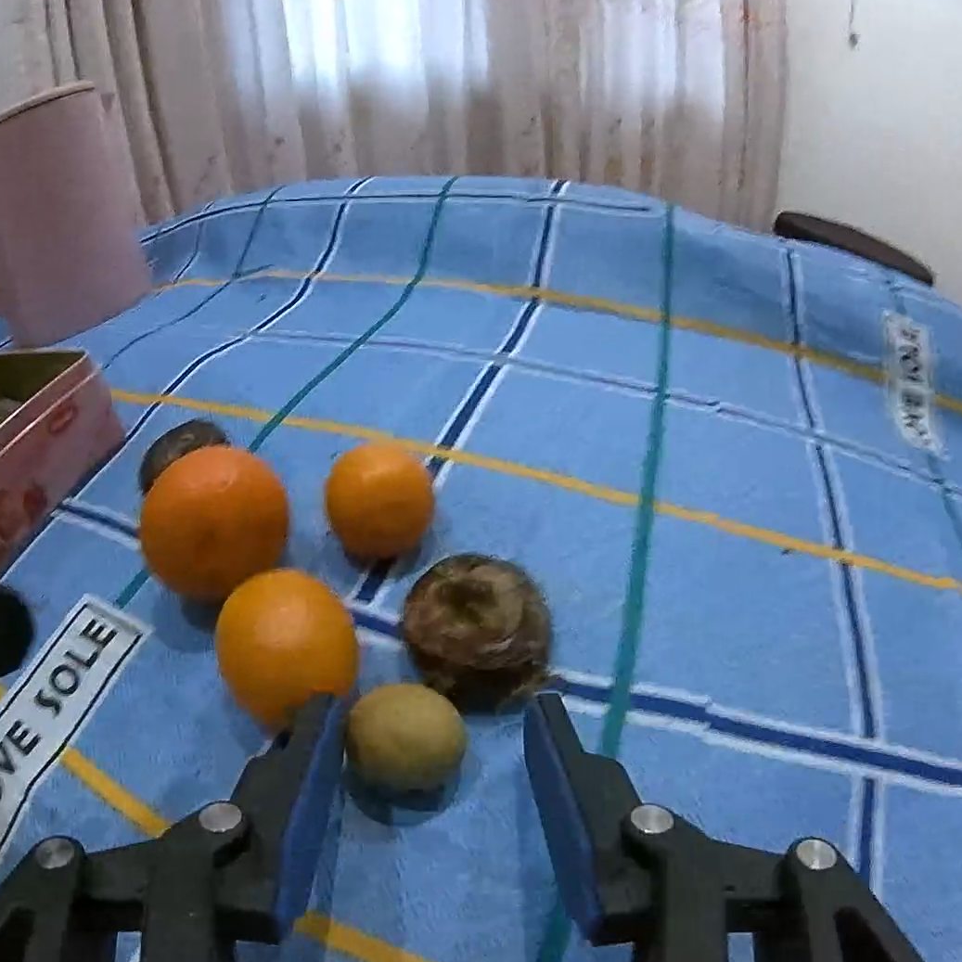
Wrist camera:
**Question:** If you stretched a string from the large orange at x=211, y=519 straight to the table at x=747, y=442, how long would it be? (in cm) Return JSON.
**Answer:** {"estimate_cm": 20.5}

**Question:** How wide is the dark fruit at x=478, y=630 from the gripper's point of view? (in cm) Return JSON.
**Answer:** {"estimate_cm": 3.7}

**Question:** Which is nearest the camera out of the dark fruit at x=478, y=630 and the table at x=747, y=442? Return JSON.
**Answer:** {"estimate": "dark fruit"}

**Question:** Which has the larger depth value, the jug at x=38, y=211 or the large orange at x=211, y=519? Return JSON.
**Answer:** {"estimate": "jug"}

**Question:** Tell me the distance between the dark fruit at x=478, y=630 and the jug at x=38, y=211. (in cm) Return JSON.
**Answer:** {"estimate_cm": 45.3}

